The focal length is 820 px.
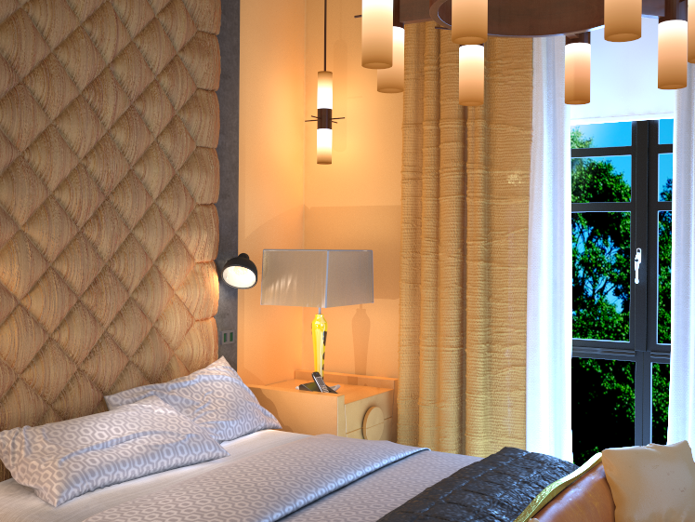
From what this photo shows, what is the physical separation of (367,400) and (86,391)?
1.51 metres

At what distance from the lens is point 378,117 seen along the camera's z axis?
4849 mm

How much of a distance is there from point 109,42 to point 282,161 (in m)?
1.49

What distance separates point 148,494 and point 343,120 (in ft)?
8.92

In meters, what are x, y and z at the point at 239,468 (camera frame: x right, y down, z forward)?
(-0.40, 0.77, 3.11)

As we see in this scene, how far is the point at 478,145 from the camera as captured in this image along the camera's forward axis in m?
4.30

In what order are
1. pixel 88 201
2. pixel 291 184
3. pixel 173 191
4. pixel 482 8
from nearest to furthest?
1. pixel 482 8
2. pixel 88 201
3. pixel 173 191
4. pixel 291 184

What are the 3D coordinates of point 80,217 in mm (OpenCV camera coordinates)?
(-1136, -187, 3554)

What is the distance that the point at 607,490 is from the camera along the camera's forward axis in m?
3.04

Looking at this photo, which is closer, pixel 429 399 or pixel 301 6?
pixel 429 399

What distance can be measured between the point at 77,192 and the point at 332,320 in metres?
1.95

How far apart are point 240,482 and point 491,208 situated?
2.09 metres

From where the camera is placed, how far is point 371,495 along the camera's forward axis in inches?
116

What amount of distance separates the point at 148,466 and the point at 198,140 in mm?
1699

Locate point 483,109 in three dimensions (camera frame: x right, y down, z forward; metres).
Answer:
(0.72, -0.80, 4.30)

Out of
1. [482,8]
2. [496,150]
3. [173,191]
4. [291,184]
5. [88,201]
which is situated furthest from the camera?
[291,184]

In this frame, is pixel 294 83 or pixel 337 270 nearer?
pixel 337 270

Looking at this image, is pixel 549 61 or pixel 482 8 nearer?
pixel 482 8

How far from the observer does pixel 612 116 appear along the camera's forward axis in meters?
4.35

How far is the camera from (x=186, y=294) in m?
4.12

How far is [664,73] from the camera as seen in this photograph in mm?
2499

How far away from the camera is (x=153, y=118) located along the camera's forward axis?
3899 mm

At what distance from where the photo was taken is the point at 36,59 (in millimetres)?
3349
